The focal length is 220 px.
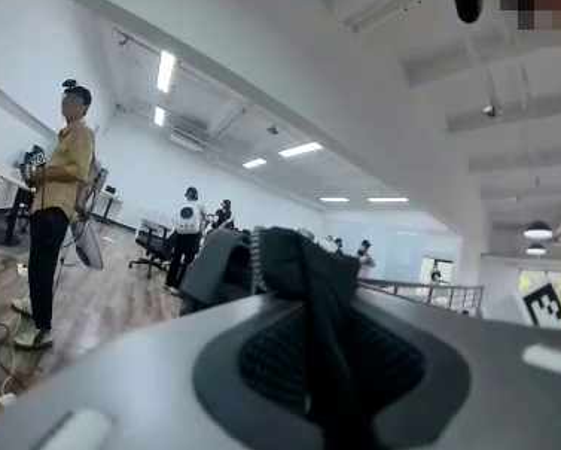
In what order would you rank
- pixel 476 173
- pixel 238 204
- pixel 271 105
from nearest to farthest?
1. pixel 271 105
2. pixel 476 173
3. pixel 238 204

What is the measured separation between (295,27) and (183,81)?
341.4 cm

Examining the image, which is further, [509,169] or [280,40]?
[509,169]

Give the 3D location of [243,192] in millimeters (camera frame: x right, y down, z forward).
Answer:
(-1011, -838, 6045)

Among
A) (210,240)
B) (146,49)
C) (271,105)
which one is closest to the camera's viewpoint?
(210,240)

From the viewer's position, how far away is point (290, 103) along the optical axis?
1606 mm

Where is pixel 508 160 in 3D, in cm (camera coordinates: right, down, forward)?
(476.1, -114.4, 312.8)

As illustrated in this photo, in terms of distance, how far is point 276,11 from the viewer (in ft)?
4.519

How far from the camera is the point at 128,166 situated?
554.2cm

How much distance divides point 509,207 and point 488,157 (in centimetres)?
236.6

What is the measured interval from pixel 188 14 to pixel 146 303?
2.966 metres

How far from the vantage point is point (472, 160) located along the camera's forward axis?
12.417ft

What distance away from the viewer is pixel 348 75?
1.848m

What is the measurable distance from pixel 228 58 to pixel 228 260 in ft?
4.402

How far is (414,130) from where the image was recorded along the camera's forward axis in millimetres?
2556

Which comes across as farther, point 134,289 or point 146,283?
point 146,283

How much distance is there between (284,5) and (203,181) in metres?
5.403

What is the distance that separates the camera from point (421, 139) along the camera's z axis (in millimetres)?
2682

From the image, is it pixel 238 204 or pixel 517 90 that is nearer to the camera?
pixel 517 90

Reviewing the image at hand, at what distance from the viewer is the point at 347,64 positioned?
1.814 meters

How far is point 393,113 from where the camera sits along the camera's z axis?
226.7 cm

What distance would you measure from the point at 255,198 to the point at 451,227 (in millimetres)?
4892

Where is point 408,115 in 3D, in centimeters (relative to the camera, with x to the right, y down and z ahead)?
(169.6, -142.9, 243.3)
